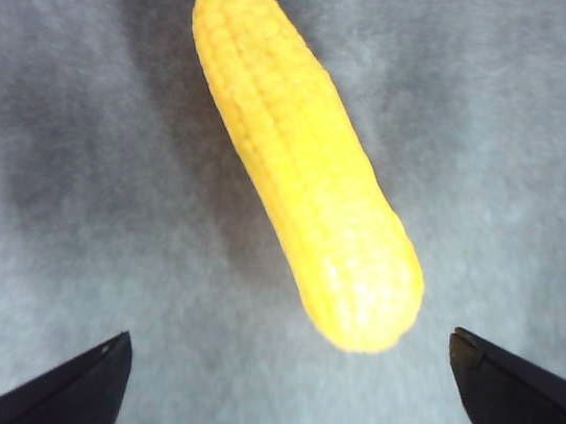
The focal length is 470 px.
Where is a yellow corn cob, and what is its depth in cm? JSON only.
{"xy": [311, 177], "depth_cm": 15.4}
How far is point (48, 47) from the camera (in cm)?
17.7
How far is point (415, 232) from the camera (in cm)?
20.9
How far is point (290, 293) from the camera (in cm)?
20.5
